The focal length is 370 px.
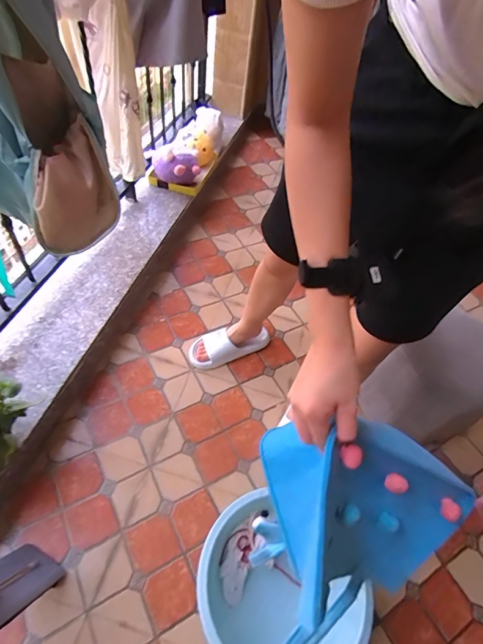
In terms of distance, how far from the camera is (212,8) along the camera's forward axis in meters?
1.098

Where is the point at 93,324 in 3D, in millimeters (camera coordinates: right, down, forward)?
(-420, 8, 1055)

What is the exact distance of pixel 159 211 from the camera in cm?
139.9

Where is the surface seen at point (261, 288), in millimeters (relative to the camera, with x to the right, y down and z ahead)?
(48, -81, 900)

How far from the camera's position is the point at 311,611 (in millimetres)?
336

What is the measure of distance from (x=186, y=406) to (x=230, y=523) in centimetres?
33.8

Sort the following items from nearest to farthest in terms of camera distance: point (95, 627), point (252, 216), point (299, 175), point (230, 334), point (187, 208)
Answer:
point (299, 175) < point (95, 627) < point (230, 334) < point (187, 208) < point (252, 216)

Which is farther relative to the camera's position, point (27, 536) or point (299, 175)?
point (27, 536)

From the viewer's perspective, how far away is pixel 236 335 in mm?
1102

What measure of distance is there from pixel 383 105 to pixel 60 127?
67.8 centimetres

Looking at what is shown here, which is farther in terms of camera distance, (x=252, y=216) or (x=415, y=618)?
(x=252, y=216)

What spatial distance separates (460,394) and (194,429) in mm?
647

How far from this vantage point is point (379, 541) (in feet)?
1.544

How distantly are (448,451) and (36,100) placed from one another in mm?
1308

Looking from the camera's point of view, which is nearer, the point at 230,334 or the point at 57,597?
the point at 57,597

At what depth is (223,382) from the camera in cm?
108.3

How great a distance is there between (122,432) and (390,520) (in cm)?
71.0

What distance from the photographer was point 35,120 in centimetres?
74.0

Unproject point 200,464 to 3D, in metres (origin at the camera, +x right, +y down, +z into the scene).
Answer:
(-0.104, 0.359, 0.936)

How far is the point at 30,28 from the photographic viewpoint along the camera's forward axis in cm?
70.4

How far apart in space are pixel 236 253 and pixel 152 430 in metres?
0.756

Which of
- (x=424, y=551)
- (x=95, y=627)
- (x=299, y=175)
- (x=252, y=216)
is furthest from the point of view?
(x=252, y=216)

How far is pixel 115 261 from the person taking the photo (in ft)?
4.013
